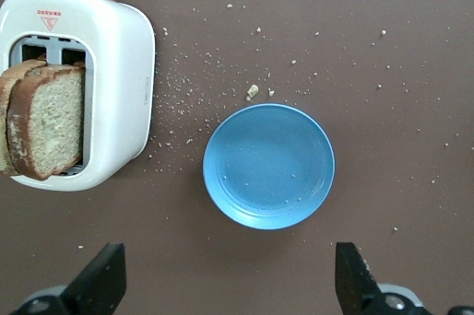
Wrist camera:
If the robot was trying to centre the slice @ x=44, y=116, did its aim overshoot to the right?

Yes

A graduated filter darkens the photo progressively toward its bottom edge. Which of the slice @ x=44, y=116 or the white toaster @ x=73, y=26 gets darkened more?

The slice

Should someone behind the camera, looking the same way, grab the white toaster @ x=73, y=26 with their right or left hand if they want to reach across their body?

Right

